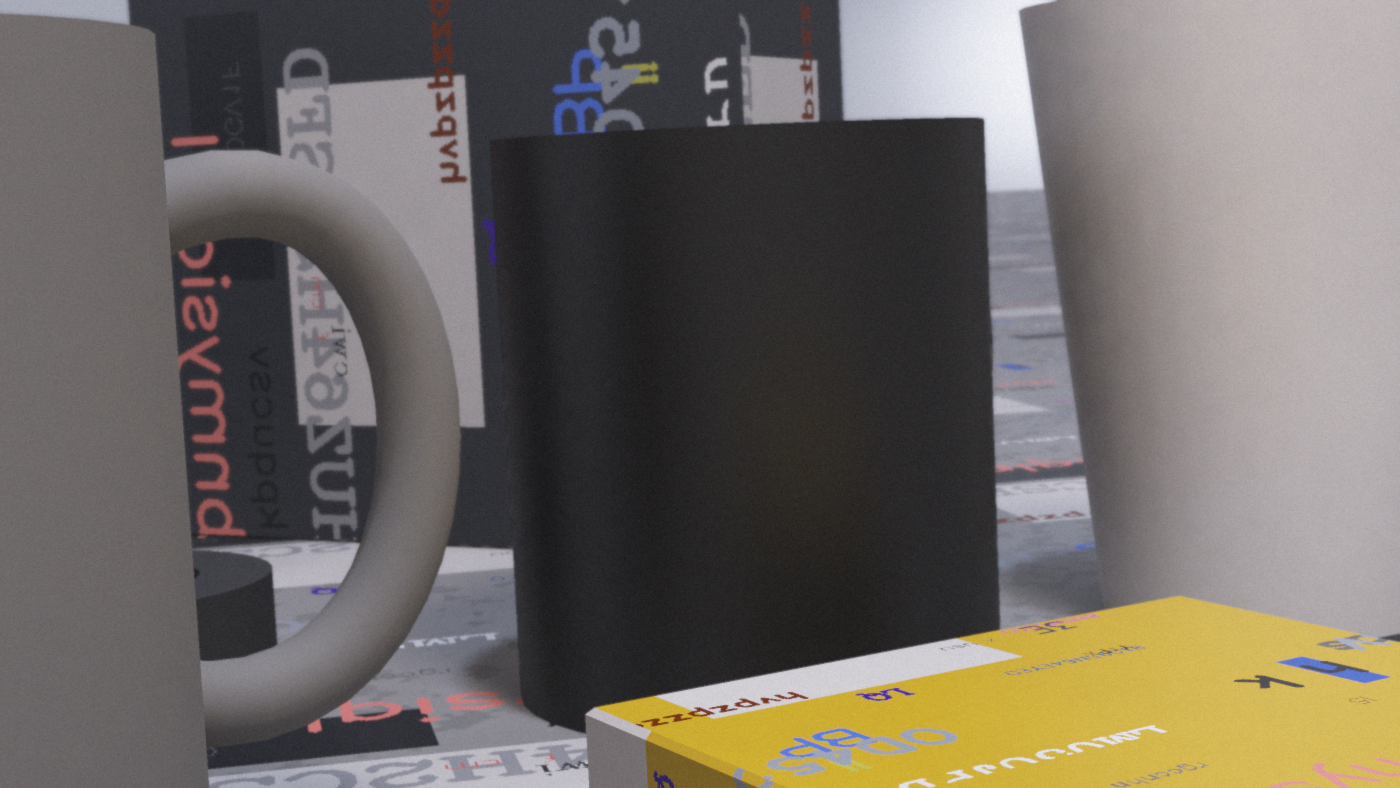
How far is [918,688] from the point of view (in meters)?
0.235

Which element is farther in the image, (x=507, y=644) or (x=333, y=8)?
(x=333, y=8)

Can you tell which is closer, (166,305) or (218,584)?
(166,305)

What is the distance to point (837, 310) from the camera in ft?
0.960

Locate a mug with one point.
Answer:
(122, 432)

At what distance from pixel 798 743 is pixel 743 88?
0.234 metres

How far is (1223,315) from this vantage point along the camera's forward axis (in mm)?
333

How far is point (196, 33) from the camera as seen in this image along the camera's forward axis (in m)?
0.484

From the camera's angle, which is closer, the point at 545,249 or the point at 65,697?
the point at 65,697

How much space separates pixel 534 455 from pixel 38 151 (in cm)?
13.1

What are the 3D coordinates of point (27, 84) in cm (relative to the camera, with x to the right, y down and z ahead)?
(-6.0, -2.8, 18.8)

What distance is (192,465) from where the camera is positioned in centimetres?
49.9

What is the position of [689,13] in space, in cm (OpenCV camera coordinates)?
(-0.2, -7.8, 43.0)

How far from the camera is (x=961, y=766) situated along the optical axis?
8.03 inches

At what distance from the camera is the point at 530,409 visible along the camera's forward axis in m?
0.310

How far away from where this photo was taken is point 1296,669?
0.773 ft

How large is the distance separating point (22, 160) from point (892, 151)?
0.139 m

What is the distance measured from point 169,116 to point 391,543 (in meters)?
0.271
